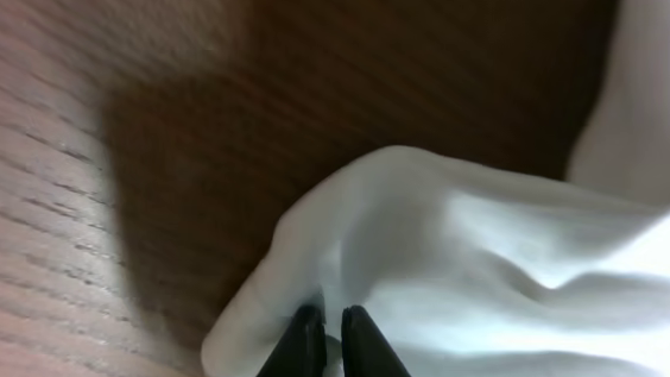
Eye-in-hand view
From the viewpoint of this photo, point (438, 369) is 11.4 cm away.
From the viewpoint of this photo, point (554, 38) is 8.9 cm away.
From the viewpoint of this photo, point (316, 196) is 8.7 cm away.
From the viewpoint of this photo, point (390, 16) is 7.9 cm away.
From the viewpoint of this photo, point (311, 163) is 8.7 cm away.
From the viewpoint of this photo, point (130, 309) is 9.0 cm away.
